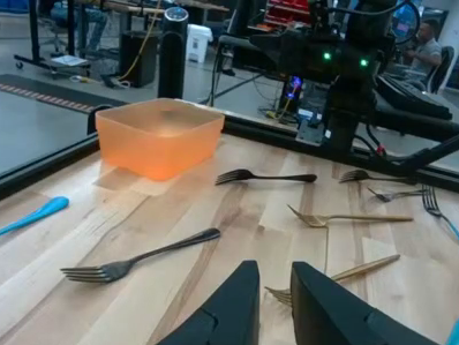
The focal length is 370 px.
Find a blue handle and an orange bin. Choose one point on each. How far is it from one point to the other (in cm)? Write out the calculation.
Blue handle: at (58, 203), depth ≈ 41.1 cm
Orange bin: at (163, 145), depth ≈ 50.2 cm
Difference across the image ≈ 12.5 cm
Depth difference = 50.2 - 41.1 = 9.1 cm
Total distance = √(difference across the image² + depth difference²) = √(12.5² + 9.1²) = 15.5 cm
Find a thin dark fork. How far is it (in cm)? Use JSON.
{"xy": [236, 174], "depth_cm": 56.0}
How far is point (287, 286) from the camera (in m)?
0.366
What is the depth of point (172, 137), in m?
0.504
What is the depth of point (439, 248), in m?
0.493
